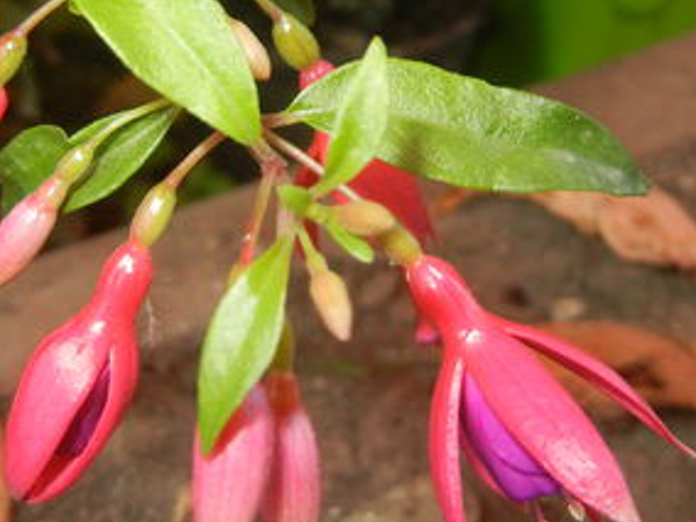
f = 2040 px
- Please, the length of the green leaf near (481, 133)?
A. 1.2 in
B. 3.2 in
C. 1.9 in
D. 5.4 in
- C.
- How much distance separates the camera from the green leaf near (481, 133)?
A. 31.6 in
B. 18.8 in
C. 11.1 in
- C.
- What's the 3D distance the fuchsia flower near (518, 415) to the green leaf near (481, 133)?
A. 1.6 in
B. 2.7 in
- A.
